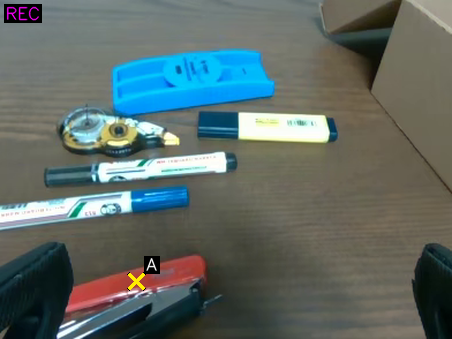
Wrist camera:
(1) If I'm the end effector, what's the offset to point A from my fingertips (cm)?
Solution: Travel 5.7 cm left, 9.4 cm down and 7.9 cm forward.
